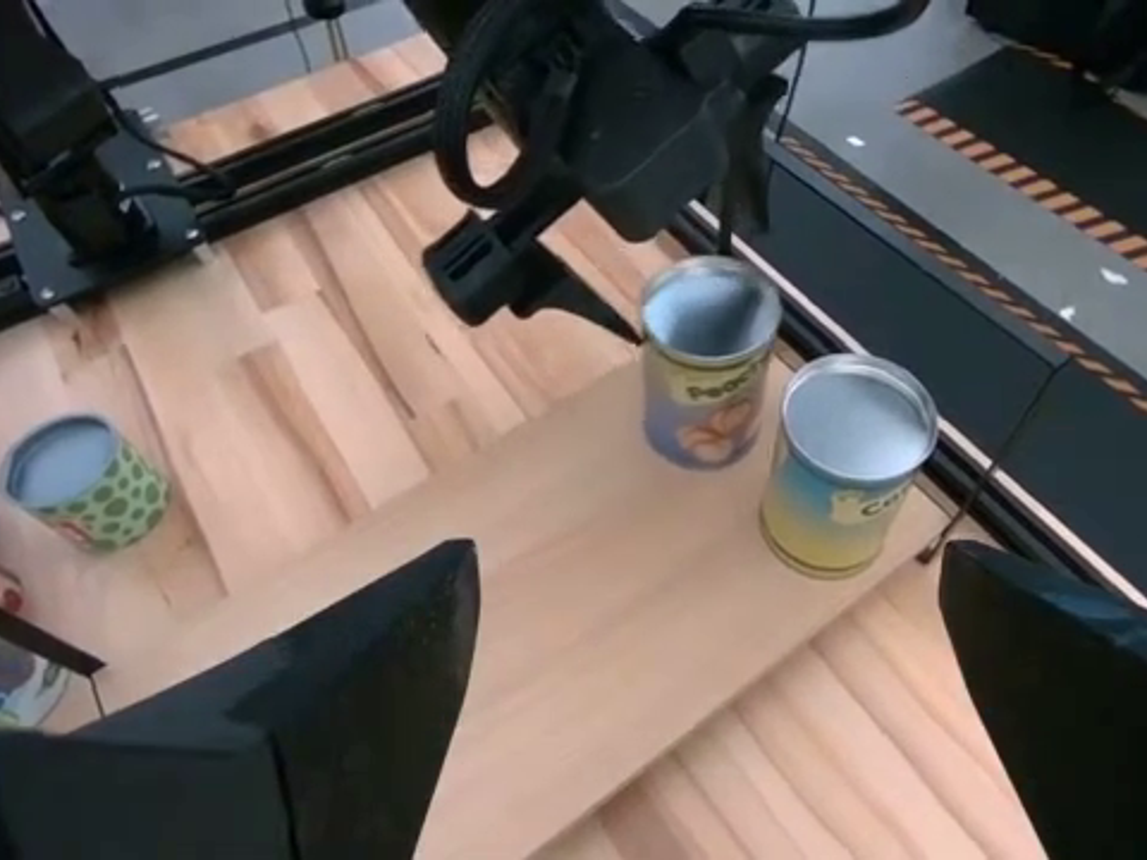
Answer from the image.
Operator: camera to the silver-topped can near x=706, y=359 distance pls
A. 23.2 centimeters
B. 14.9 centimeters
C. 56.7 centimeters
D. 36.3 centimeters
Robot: D
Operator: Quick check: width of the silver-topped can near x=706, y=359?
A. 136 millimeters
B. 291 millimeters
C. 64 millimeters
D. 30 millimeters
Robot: C
